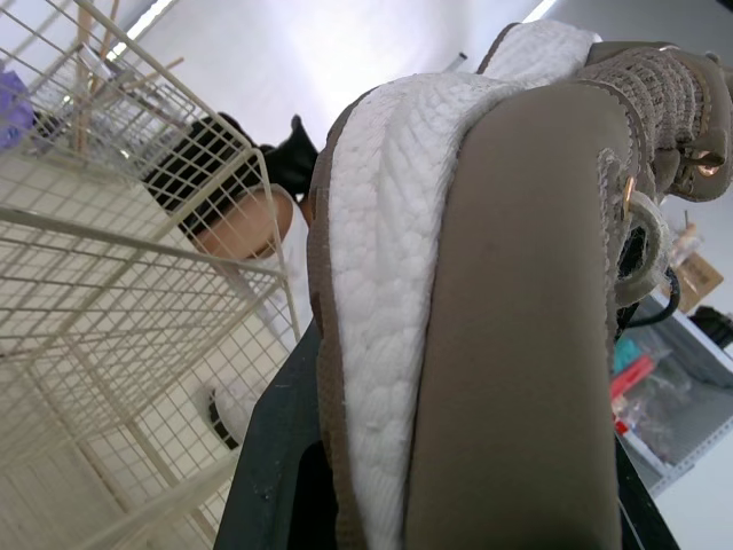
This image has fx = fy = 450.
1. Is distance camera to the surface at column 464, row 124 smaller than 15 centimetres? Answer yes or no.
Yes
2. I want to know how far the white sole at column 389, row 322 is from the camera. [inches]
2.3 inches
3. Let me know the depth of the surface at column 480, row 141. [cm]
6.3 centimetres
